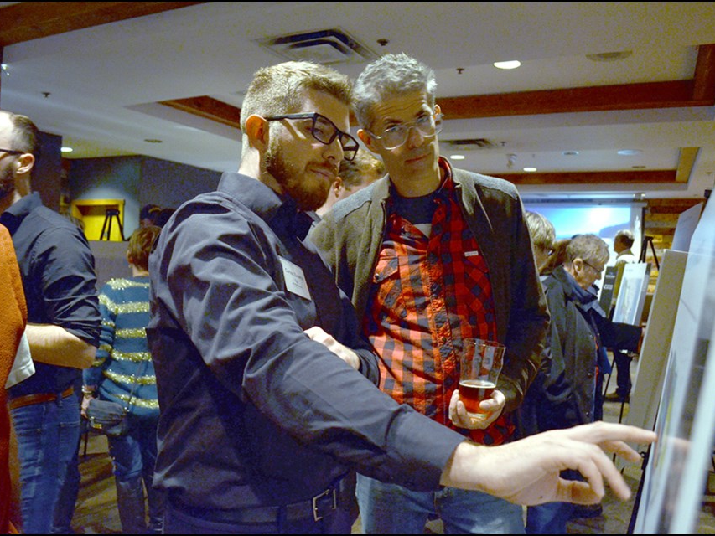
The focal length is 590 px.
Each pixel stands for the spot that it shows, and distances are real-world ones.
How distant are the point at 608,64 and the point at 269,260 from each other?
4546mm

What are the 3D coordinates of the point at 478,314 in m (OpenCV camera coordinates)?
(0.30, 0.11, 1.47)

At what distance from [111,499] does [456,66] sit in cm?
333

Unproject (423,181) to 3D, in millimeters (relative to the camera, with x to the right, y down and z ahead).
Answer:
(170, -223, 1527)

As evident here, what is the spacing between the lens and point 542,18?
3.04 meters

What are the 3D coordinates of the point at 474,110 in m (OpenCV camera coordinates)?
(1.14, -1.55, 5.84)

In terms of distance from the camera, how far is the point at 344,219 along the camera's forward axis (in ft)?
5.25

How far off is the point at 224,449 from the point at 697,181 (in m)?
9.29

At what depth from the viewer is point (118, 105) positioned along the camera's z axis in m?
5.39

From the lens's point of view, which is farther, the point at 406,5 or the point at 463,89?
the point at 463,89

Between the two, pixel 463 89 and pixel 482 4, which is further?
pixel 463 89

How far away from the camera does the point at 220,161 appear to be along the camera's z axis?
8.54 meters

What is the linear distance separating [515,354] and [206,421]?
874mm

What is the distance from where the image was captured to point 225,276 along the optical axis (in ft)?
2.59

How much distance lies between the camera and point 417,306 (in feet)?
4.80

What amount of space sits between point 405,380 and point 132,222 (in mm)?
7963

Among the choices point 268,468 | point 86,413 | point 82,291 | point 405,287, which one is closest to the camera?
point 268,468

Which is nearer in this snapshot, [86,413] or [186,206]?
[186,206]

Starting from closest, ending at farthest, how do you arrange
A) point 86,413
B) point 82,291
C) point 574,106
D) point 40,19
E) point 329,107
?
point 329,107
point 82,291
point 86,413
point 40,19
point 574,106

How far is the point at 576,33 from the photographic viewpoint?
10.5 feet

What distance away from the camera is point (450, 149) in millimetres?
7231

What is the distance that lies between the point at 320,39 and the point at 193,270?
2.99m

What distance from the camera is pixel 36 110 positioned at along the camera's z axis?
5.84 meters
